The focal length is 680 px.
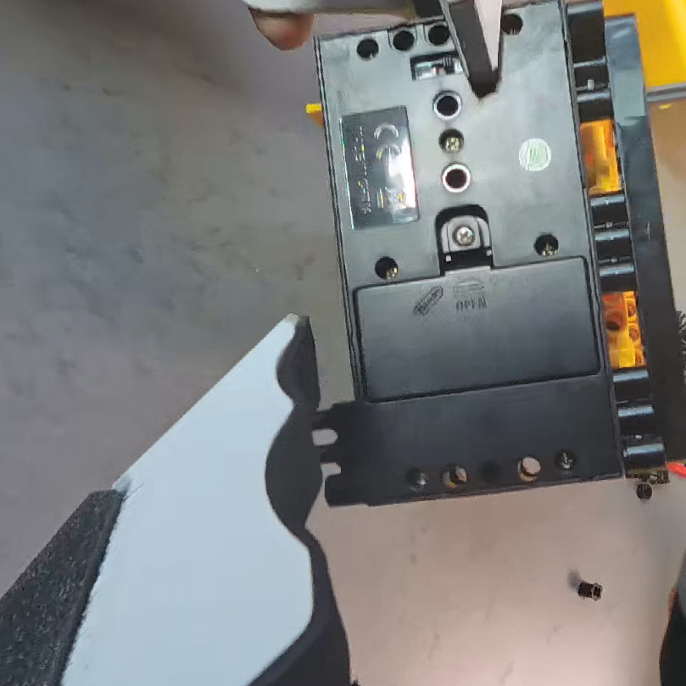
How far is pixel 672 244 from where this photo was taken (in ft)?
1.14

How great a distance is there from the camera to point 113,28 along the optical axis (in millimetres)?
242

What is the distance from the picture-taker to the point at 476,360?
14.4cm

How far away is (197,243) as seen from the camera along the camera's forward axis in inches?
9.41

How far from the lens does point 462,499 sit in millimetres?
262

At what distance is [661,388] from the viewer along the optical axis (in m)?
0.13

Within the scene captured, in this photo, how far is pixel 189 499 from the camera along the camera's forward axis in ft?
0.31
